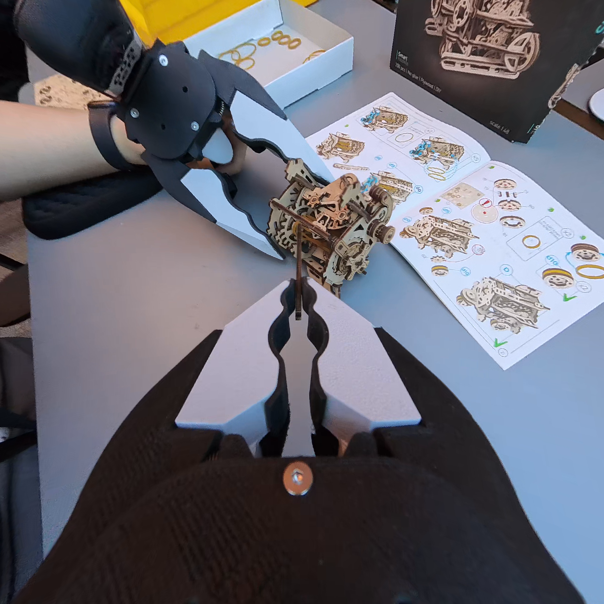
[INFO] the black product box located at <473, 65> ↔ the white tray located at <327, 65> distance: 165 mm
[INFO] the model located at <330, 228> ↔ the thin dark wooden stick located at <299, 255> distance: 33 mm
[INFO] the open instruction booklet located at <473, 235> ↔ the surface at <168, 125> distance: 260 mm
[INFO] the surface at <73, 318> ↔ the surface at <199, 158> distance: 200 mm
[INFO] the surface at <399, 430> ↔ the surface at <196, 415> distance: 52 mm
